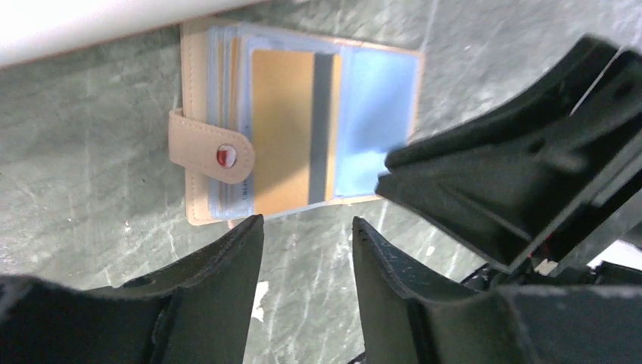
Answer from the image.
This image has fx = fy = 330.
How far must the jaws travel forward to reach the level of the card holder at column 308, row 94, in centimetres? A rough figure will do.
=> About 7 centimetres.
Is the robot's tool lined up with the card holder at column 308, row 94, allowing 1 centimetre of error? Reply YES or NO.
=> NO
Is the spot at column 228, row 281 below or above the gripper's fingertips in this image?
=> Below.
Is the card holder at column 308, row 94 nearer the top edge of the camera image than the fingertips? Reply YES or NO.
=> YES.
